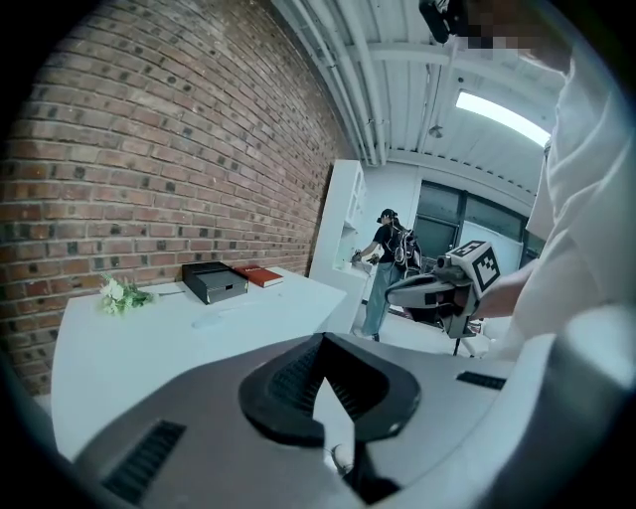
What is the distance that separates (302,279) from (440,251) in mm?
2709

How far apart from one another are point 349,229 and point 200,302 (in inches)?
76.65

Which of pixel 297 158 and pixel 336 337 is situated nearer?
pixel 336 337

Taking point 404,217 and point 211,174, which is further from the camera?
point 404,217

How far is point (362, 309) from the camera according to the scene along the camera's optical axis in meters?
2.45

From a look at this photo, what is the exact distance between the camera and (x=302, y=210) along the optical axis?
4.332 ft

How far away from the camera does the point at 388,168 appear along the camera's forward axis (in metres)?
2.38

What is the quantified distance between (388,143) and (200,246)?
304.2cm

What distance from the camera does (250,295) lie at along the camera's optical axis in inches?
24.88

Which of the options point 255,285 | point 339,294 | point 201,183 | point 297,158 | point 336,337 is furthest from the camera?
point 297,158

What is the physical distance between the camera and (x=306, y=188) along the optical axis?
1.27 metres

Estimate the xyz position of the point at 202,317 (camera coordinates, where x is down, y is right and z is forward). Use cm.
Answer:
(19.5, -37.9, 39.0)

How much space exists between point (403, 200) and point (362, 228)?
89.3 cm

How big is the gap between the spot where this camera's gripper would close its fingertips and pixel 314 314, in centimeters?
53.9

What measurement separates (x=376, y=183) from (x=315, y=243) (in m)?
1.75

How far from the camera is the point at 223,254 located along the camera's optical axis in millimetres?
738

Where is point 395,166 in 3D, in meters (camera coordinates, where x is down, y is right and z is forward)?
(-1.659, 1.368, 2.329)

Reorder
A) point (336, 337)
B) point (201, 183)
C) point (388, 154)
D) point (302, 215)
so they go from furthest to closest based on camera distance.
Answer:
point (388, 154), point (302, 215), point (201, 183), point (336, 337)

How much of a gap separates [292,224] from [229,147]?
75.7cm

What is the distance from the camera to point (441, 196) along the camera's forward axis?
89.10 inches

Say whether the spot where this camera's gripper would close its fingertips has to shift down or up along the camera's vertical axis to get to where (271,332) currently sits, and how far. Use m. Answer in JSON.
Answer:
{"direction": "down", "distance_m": 0.187}

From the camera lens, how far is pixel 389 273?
1.39 m

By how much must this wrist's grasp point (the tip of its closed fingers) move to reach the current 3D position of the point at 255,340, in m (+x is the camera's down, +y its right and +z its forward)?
(0.189, -0.194, 0.273)

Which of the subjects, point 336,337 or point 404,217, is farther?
point 404,217

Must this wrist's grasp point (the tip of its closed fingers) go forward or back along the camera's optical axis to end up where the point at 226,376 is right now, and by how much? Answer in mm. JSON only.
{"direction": "back", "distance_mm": 61}

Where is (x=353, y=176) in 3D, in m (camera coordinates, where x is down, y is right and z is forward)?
(-0.830, 0.341, 1.412)

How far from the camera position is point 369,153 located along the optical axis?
2089 mm
